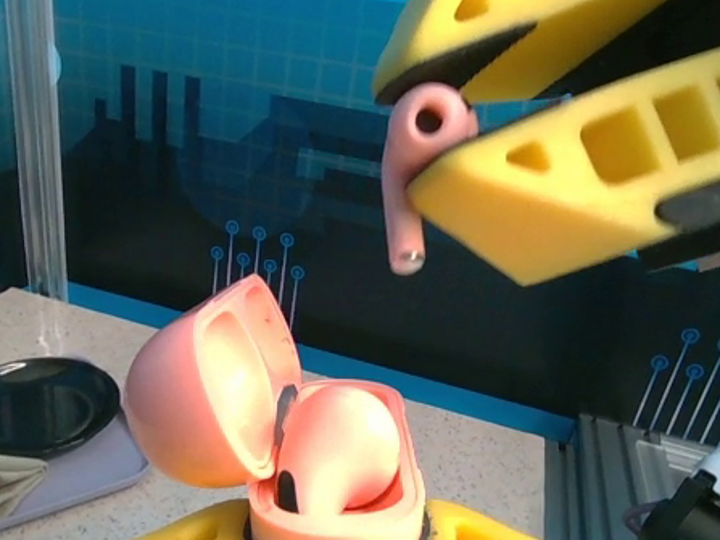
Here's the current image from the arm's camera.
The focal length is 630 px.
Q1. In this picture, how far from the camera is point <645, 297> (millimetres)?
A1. 679 mm

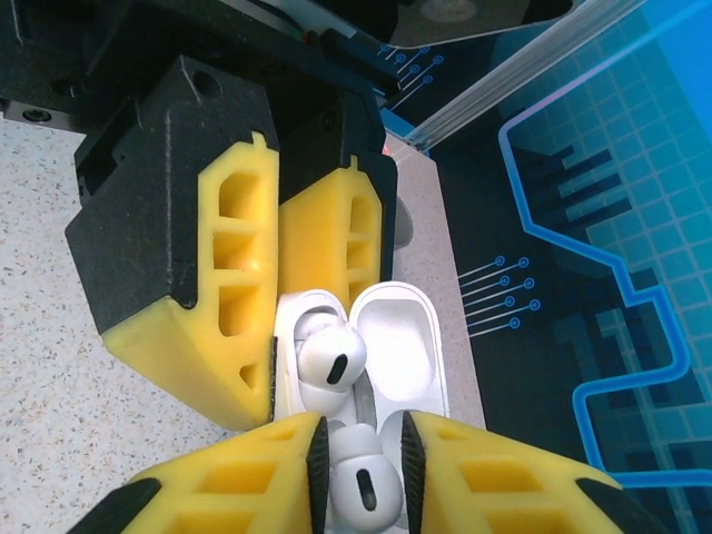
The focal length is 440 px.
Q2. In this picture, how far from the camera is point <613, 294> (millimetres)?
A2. 605 mm

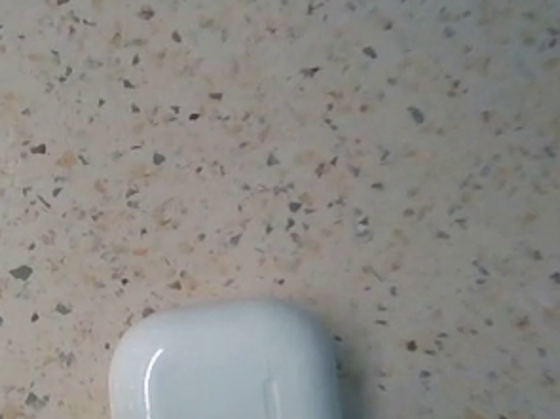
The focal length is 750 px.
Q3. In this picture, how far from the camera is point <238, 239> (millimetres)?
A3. 164 mm

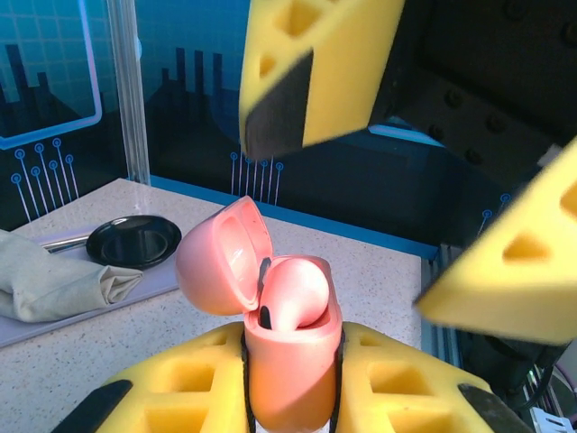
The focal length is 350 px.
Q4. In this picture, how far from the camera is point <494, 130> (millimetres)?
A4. 117 mm

